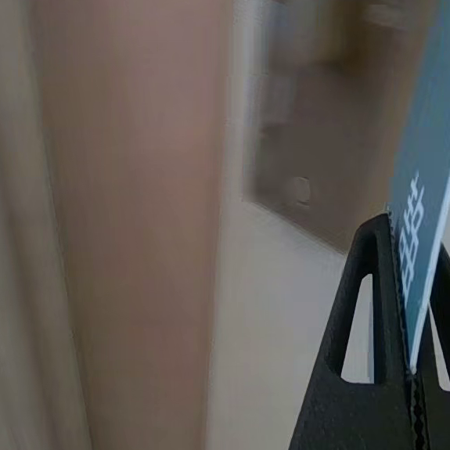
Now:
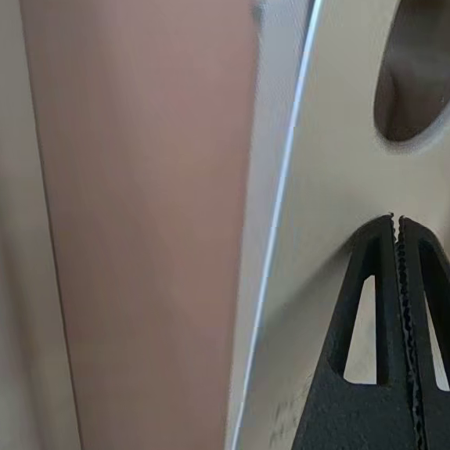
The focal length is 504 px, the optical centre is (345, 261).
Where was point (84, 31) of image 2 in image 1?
out of view
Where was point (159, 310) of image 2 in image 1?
[153, 240]
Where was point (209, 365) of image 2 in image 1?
[197, 295]
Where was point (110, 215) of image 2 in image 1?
[109, 145]
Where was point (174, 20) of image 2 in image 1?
out of view
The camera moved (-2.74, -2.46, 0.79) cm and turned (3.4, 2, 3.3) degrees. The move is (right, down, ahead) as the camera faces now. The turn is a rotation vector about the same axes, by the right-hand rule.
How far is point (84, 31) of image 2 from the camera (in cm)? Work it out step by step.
Same point in image 1: out of view, so can't triangulate
Depth by eye ≈ 37.6 cm
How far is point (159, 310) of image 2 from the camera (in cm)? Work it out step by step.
Same point in image 1: (153, 240)
Lens distortion: small
With the camera's turn undone = (153, 240) rotated by (-3.4, -2, -3.3) degrees = (133, 282)
Parallax in y = 282 - 310 = -28 px
Pixels from centre = 282 - 261 = 21 px
Depth = (focal length · move down - pixels from centre · move ahead) / parallax = (504 · (-2.46) - 21 · 0.79) / (-28) = (-1239.84 - 16.59) / (-28) = -1256.43 / (-28) = 44.9 cm
